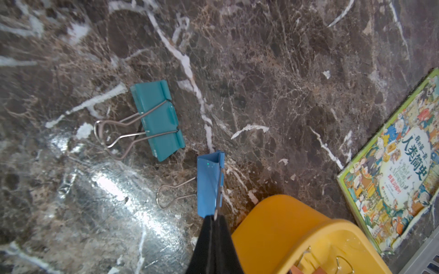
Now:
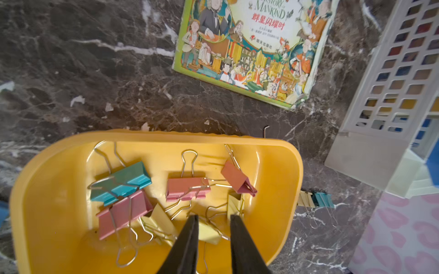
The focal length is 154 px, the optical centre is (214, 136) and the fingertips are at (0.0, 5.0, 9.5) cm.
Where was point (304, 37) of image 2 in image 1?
[406, 207]
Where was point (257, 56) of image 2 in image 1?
[379, 201]
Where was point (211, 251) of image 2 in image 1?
out of view
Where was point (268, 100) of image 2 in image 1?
[370, 237]
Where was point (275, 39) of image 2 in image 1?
[392, 197]
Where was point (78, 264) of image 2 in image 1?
out of view
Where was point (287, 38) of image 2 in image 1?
[398, 201]
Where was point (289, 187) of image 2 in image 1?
out of view
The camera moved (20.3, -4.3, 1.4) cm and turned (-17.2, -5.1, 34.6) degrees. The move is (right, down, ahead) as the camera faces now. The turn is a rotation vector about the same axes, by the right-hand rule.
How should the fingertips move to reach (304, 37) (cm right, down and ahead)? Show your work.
Match in image 1: (406, 207)
Lens distortion: small
Corrected for the turn = (406, 207) rotated by (17.2, 5.1, -34.6) degrees = (444, 24)
Parallax in x = 444 − 304 = 140 px
Pixels from centre = 444 − 214 = 230 px
Depth = (focal length × move right − pixels from centre × move ahead) / parallax = (154 × 20.3 − 230 × 1.4) / 140 = (3126.2 − 322) / 140 = 2804.2 / 140 = 20.0 cm
Right of the camera ≈ 11.8 cm
Down from the camera ≈ -12.1 cm
Offset = (right, down, depth) − fingertips = (11.8, -12.1, 20.0) − (0.0, 5.0, 9.5) = (11.8, -17.1, 10.5) cm
Would closing now pinch that exact spot? no
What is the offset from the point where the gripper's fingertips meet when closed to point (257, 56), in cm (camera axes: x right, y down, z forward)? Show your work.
Match in image 1: (379, 201)
Lens distortion: small
Corrected for the turn = (379, 201) rotated by (17.2, 5.1, -34.6) degrees = (410, 38)
Parallax in x = 410 − 257 = 153 px
Pixels from centre = 410 − 214 = 196 px
Depth = (focal length × move right − pixels from centre × move ahead) / parallax = (154 × 20.3 − 196 × 1.4) / 153 = (3126.2 − 274.4) / 153 = 2851.8 / 153 = 18.6 cm
Right of the camera ≈ 5.2 cm
Down from the camera ≈ -9.2 cm
Offset = (right, down, depth) − fingertips = (5.2, -9.2, 18.6) − (0.0, 5.0, 9.5) = (5.2, -14.2, 9.1) cm
Would closing now pinch that exact spot? no
